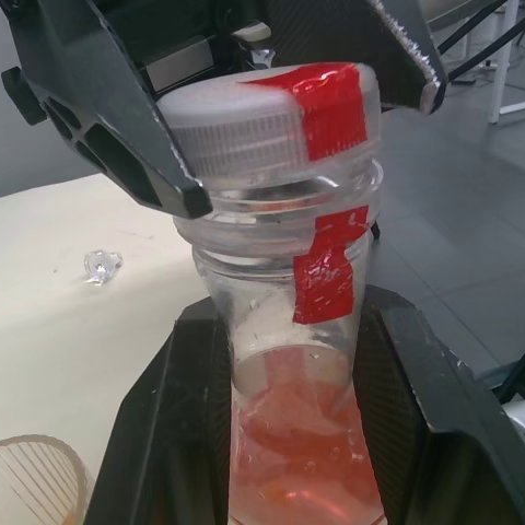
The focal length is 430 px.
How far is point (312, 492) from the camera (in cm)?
9.4
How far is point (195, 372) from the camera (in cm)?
6.5
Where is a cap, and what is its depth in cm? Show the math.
Location: (245, 128)
Endpoints: (180, 142), (380, 105)
Size in pixels = √((380 - 180)² + (142 - 105)²) = 203 px
Real size ≈ 3.0 cm
Depth = focal length × real size / size in pixels = 430 × 3.0 / 203 = 6.4 cm
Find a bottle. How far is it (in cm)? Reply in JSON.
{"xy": [280, 142], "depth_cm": 5.9}
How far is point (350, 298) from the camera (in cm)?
7.1
